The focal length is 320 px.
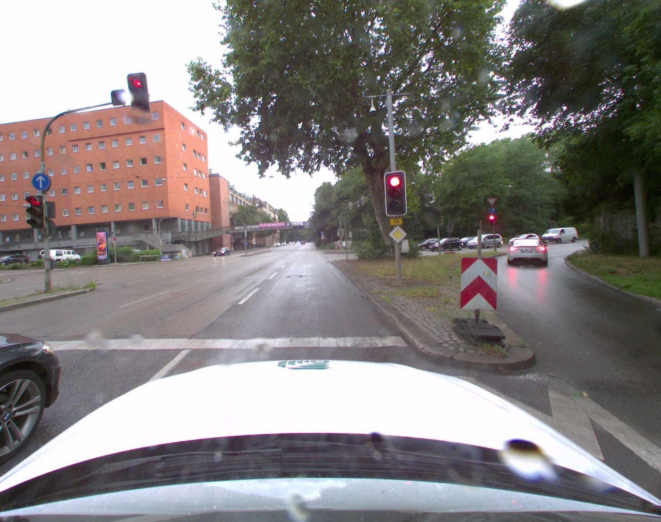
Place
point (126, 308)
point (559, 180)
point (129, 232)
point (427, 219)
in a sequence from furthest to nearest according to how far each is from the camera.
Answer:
point (427, 219) > point (129, 232) > point (559, 180) > point (126, 308)

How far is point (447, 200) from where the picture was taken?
221 ft

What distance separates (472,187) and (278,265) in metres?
45.1

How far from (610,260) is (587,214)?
7.25m

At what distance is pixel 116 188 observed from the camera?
5349 centimetres

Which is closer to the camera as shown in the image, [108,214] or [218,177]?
[108,214]

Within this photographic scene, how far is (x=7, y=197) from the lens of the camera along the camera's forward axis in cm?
5490

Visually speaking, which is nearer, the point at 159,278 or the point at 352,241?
the point at 159,278

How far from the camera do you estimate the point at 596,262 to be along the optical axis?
16289 mm

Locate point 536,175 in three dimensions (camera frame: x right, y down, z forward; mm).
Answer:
(35635, -14915, 58987)

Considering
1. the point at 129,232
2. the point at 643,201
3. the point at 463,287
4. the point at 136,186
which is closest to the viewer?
the point at 463,287

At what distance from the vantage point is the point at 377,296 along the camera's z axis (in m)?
8.42

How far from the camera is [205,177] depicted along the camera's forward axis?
68.3m

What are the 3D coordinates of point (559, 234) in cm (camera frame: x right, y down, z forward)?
(2857, -349, 4341)

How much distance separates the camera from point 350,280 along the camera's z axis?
1245 centimetres

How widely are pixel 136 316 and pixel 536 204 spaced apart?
73.9 meters

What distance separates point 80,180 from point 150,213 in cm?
1561

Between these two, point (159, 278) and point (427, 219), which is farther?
point (427, 219)

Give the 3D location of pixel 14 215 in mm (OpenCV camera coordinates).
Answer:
(-61357, -8663, 55291)

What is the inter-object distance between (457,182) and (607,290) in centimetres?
5564

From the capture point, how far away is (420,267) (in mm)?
14720

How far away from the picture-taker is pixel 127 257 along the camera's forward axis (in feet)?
139

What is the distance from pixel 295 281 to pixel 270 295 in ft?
10.6
